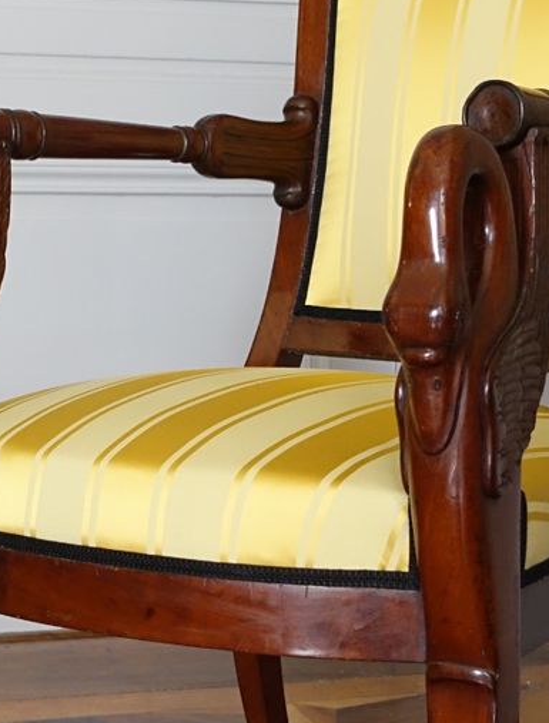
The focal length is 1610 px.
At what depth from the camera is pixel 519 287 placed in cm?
110

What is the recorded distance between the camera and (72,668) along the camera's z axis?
227 centimetres

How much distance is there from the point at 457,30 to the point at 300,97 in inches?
7.6

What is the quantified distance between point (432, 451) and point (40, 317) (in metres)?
1.46

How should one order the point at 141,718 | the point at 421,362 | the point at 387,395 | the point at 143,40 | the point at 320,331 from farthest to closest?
the point at 143,40 → the point at 141,718 → the point at 320,331 → the point at 387,395 → the point at 421,362

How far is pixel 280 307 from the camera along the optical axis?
1718 millimetres

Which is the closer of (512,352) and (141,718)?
(512,352)

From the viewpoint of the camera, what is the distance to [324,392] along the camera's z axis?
4.50ft

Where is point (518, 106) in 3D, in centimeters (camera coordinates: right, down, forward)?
(16, -17, 108)

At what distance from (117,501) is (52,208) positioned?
4.25 feet

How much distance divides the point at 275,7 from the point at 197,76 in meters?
0.16

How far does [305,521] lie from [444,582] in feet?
0.35

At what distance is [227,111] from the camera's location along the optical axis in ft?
8.22

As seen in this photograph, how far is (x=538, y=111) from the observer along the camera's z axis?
3.61 ft

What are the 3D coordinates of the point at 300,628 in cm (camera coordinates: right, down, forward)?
(2, 19, 111)

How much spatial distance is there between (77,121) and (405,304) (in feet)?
1.92

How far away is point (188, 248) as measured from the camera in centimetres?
248

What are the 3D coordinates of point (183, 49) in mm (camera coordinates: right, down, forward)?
(-136, -467, 2444)

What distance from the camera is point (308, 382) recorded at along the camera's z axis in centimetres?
144

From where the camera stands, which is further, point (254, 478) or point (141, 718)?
point (141, 718)

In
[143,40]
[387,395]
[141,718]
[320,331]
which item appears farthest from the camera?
[143,40]

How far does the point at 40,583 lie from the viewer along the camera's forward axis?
4.04 ft

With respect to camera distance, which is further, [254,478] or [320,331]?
[320,331]
